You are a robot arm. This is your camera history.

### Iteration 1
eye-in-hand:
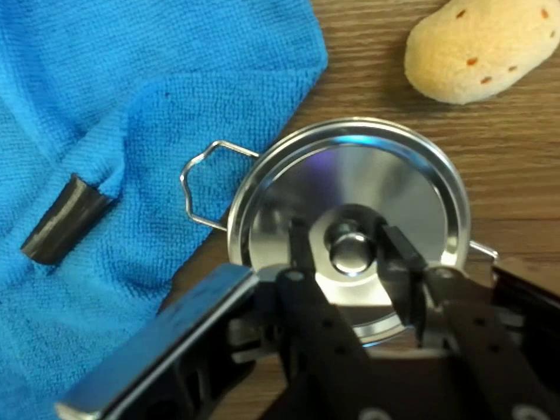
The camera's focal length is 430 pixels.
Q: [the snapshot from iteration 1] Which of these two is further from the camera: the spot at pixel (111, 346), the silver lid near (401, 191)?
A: The spot at pixel (111, 346)
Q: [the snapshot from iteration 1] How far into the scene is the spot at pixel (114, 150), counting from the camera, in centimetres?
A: Approximately 17.6 centimetres

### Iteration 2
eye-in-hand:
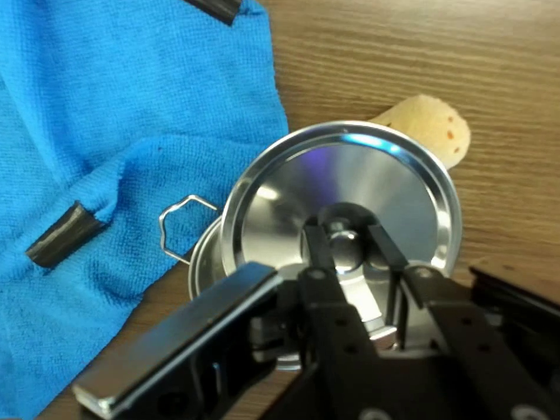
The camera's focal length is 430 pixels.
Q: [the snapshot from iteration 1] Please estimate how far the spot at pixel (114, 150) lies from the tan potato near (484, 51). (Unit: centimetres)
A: Approximately 14.5 centimetres
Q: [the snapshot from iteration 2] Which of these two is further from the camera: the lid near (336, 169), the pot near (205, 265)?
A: The pot
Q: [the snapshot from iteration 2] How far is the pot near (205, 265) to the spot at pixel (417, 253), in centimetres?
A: Approximately 10.7 centimetres
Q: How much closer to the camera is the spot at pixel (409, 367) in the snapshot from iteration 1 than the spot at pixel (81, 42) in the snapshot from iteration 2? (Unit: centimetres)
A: 12.6 centimetres
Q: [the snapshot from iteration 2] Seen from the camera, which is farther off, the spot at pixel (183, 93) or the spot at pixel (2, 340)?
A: The spot at pixel (2, 340)
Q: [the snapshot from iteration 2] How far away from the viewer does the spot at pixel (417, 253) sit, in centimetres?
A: Approximately 19.1 centimetres
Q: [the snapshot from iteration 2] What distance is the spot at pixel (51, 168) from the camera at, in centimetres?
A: Approximately 22.8 centimetres
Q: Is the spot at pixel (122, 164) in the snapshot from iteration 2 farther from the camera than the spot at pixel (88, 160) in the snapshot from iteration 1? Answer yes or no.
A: Yes
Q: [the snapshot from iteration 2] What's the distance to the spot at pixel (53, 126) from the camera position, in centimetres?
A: Approximately 22.0 centimetres
